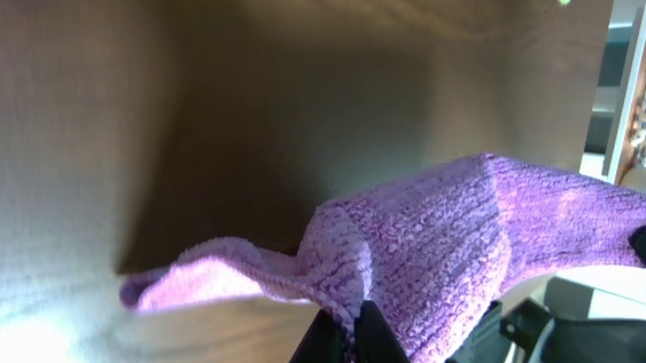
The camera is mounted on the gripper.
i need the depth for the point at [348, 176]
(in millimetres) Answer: 338 mm
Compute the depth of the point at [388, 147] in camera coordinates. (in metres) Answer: 0.364 m
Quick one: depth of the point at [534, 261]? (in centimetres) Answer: 21.0 cm
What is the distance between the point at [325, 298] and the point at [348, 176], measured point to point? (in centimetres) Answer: 25.0 cm
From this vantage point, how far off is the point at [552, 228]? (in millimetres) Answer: 209 mm
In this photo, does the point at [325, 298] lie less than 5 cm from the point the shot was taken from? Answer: no
